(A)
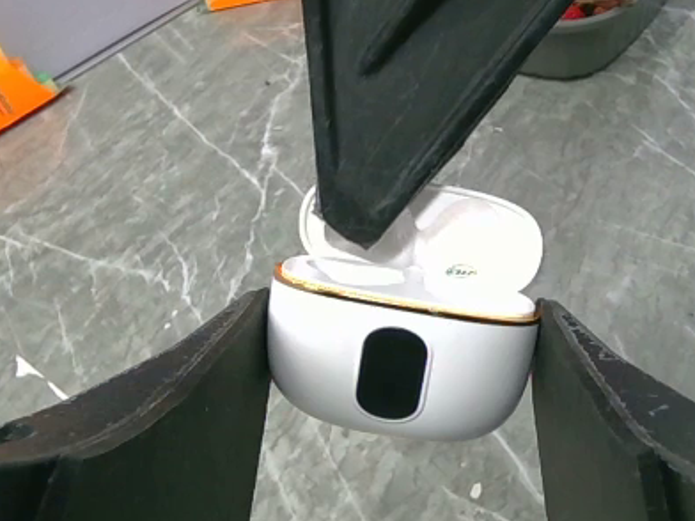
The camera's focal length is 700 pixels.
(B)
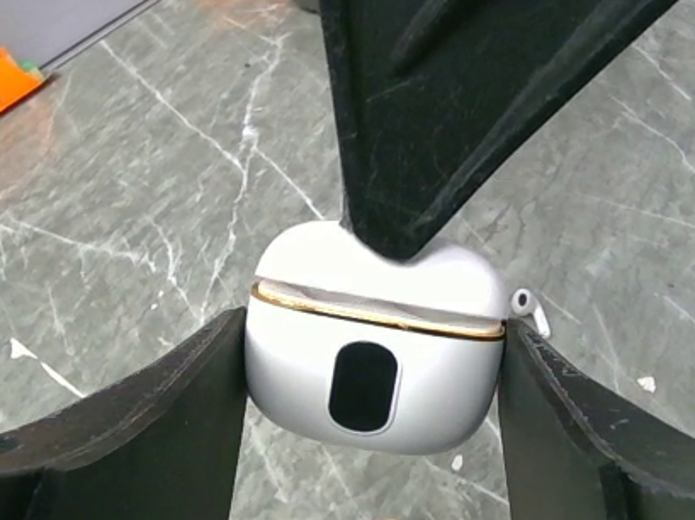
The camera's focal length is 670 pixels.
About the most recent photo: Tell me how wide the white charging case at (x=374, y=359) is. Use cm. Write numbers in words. five centimetres
